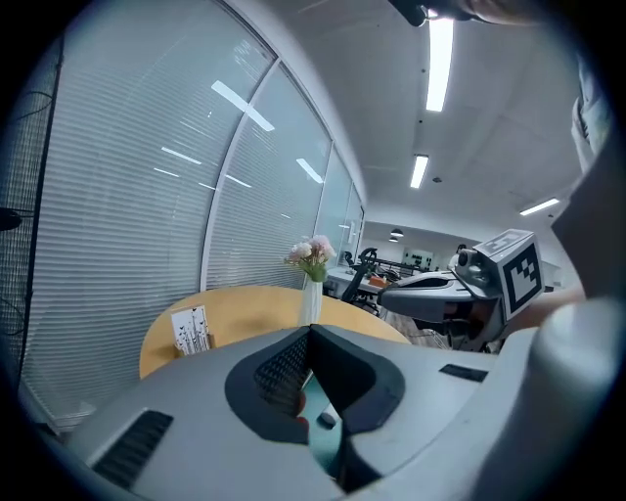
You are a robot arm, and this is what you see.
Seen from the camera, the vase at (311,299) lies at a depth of 0.47 m.
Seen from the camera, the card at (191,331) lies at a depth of 0.25 m.
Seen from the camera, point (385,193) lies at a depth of 4.18 m.
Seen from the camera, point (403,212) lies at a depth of 4.09 m.
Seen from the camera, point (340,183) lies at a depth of 2.11 m.
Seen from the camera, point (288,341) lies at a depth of 0.08 m.
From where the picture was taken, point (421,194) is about 3.82 m away.
